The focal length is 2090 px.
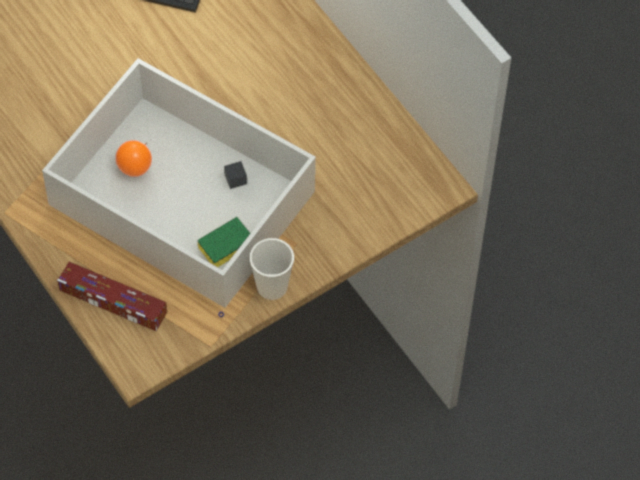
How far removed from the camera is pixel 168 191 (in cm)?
392.4

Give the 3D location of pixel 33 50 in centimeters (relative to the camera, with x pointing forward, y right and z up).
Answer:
(409.0, -56.2, 37.2)

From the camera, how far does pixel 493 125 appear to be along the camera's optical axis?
371.8cm

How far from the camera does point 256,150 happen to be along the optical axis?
3.925m

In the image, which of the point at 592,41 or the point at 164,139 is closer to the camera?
the point at 164,139

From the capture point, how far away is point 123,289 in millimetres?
3772

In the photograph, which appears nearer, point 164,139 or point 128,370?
point 128,370

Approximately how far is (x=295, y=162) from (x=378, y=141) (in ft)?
0.667

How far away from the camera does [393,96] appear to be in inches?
159.27

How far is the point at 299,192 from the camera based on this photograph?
3850mm

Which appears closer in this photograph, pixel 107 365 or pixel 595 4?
pixel 107 365

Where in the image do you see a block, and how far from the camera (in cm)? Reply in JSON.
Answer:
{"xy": [235, 175], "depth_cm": 390.3}

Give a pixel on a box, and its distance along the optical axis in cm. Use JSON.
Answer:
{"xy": [112, 296], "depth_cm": 376.5}

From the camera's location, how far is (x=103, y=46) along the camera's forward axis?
4097mm

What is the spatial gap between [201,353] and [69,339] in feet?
3.605

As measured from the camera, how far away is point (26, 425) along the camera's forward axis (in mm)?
4682

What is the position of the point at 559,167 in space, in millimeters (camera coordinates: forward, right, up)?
(5048, 580, 176)

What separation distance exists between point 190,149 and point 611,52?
1615 millimetres

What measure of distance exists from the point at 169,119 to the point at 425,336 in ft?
2.988
